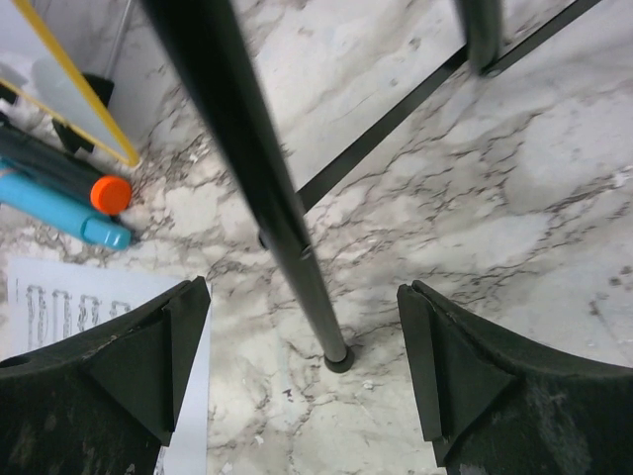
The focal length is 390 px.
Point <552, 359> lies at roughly 7.3 cm from the camera.
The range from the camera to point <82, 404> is 7.4 cm.
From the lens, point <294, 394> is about 27.1 cm away.
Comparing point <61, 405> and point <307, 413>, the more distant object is point <307, 413>.
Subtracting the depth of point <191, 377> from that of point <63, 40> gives 7.4 cm.
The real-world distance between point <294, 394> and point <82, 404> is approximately 21.4 cm.
